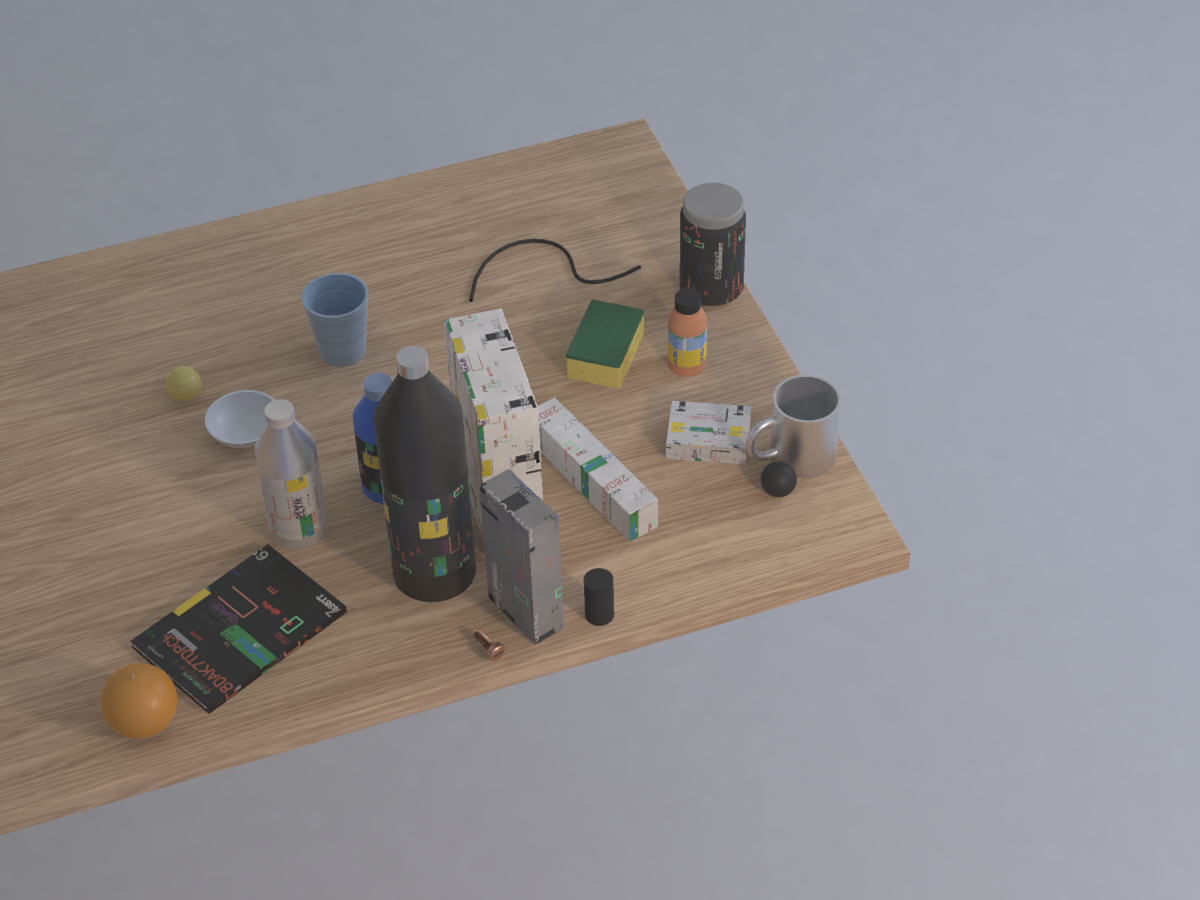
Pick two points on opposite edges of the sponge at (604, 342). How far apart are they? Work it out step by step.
Real span ≈ 7.2 cm
Edge pixels: (577, 331), (633, 355)
Span in pixels = √((633 - 577)² + (355 - 331)²) = 61 px
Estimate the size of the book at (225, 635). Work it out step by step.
Real span ≈ 18.2 cm
Edge pixels: (169, 677), (307, 575)
Span in pixels = √((307 - 169)² + (677 - 575)²) = 172 px
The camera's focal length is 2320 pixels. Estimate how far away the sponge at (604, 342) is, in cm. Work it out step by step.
Depth = focal length × real span / span in pixels = 2320 × 7.2 / 61 = 273.8 cm
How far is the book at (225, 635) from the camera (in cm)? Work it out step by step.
Depth = focal length × real span / span in pixels = 2320 × 18.2 / 172 = 245.5 cm
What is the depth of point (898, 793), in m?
3.123
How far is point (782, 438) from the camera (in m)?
2.504
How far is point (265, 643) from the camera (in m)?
2.370
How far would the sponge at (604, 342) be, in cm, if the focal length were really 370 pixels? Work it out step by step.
Depth = focal length × real span / span in pixels = 370 × 7.2 / 61 = 43.7 cm
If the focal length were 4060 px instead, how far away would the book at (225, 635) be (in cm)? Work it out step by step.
Depth = focal length × real span / span in pixels = 4060 × 18.2 / 172 = 429.6 cm
